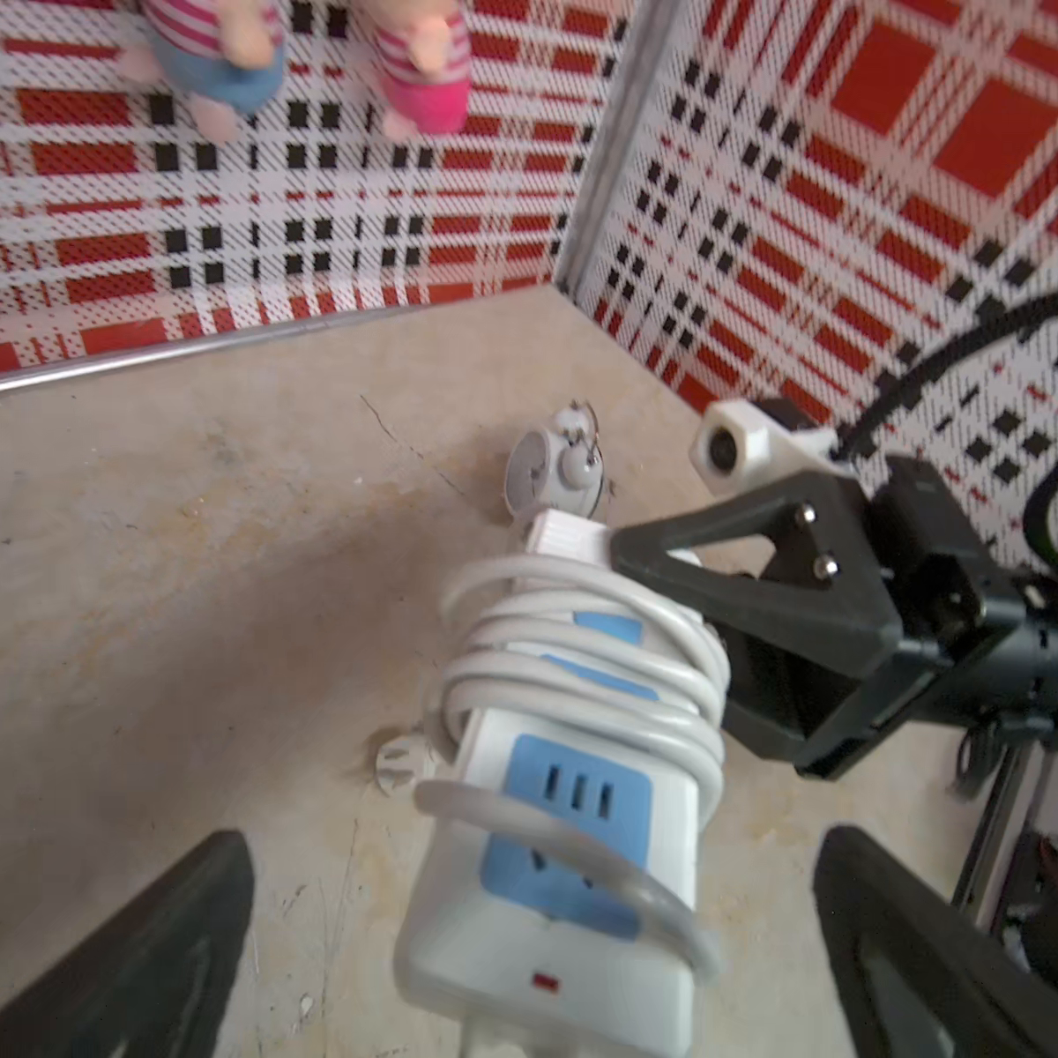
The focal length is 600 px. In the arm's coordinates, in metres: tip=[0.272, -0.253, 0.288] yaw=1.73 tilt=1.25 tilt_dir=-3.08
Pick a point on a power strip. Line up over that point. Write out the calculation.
Power strip: pixel (525, 957)
Where the gripper would land: (487, 908)
Offset right in the picture ≈ 0.007 m
Offset up in the picture ≈ -0.007 m
Picture right, in the arm's axes = (cos(yaw), sin(yaw)) = (cos(1.73), sin(1.73)) = (-0.159, 0.987)
Picture up, in the arm's axes = (-sin(yaw), cos(yaw)) = (-0.987, -0.159)
Move = offset right × picture right + offset up × picture up = 0.007 × (-0.159, 0.987) + (-0.007) × (-0.987, -0.159) = (0.006, 0.008) m
Target = tip + move = (0.272, -0.253) + (0.006, 0.008) = (0.278, -0.245) m
Distance to move = √(0.006² + 0.008²) = 0.010 m
Lined up already (within 0.02 m)? 0.010 < 0.02, so yes
